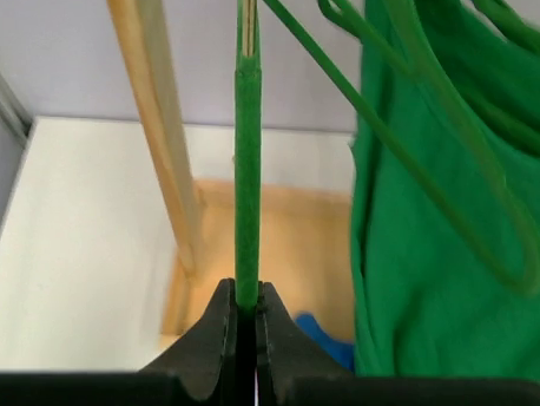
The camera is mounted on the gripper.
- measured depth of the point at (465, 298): 0.402 m
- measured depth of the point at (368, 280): 0.438 m
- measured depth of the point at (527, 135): 0.300 m
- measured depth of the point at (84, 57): 0.634 m
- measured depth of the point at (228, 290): 0.127 m
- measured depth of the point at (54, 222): 0.659 m
